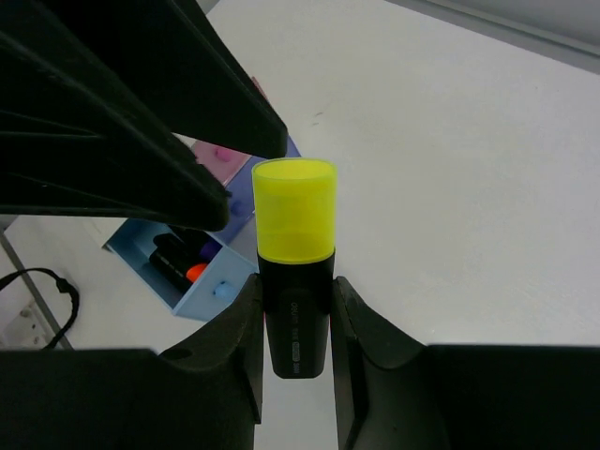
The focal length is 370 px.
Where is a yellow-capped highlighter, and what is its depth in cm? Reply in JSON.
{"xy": [294, 187], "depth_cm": 10.9}
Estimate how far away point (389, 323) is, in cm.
9.4
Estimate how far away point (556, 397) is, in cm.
3.2
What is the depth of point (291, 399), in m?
0.404
